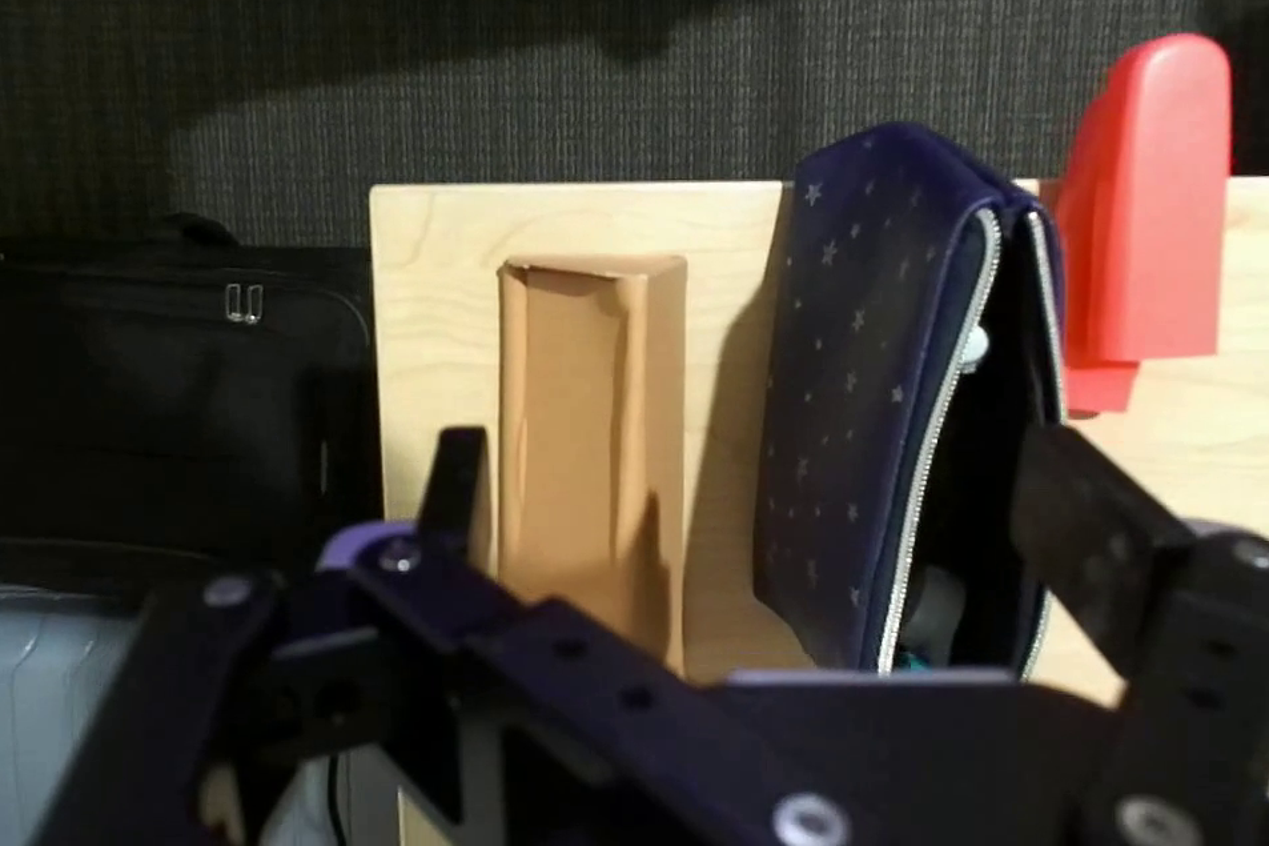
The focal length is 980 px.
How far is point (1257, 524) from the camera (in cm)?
38.0
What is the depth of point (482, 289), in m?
0.363
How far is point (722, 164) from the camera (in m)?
1.092
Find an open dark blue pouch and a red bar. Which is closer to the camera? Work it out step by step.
Open dark blue pouch: at (850, 420), depth: about 27.4 cm
Red bar: at (1169, 221), depth: about 31.9 cm
Compare the depths: 27.4 < 31.9
Answer: open dark blue pouch
